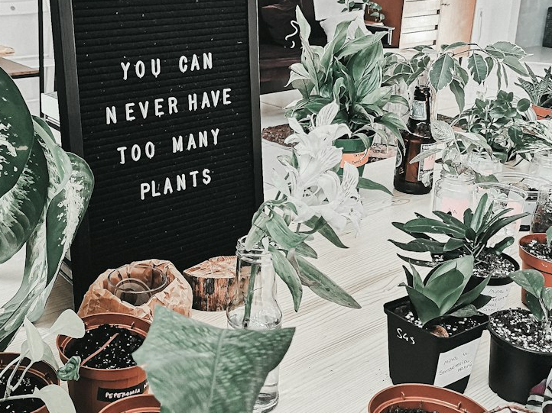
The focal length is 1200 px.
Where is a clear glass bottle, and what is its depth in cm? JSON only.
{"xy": [255, 308], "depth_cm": 141.1}
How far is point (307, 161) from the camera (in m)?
1.292
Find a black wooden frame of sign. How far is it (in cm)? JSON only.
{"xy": [74, 101], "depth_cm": 159.8}
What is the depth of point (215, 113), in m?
1.793
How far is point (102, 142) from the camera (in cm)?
164.3
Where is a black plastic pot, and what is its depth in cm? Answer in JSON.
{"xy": [428, 352], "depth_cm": 142.5}
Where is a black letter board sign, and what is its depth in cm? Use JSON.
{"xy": [159, 116], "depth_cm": 171.3}
